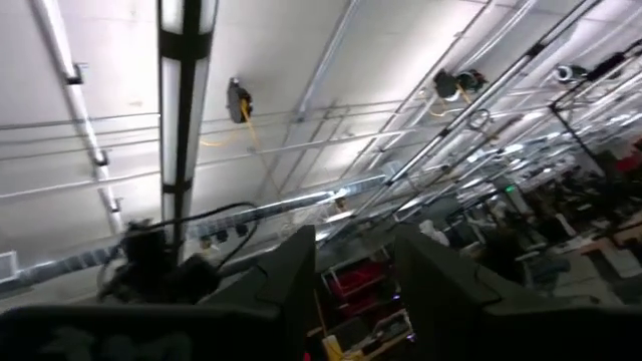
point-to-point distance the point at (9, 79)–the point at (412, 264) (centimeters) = 257.6
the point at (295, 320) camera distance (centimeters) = 7.2
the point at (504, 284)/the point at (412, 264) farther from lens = point at (412, 264)
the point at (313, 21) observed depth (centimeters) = 245.4
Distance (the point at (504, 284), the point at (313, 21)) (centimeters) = 269.7
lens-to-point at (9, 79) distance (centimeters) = 182.9
